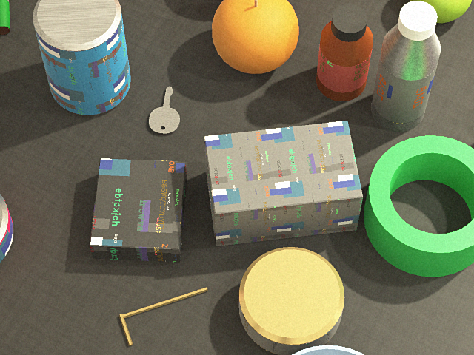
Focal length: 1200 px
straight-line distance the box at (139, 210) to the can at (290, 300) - 15.1 cm
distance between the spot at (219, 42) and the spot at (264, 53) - 4.3 cm
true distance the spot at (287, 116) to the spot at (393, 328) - 22.0 cm
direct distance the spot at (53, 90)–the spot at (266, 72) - 19.1 cm
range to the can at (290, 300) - 95.8 cm
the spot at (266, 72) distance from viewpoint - 108.1 cm
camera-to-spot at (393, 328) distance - 98.4 cm
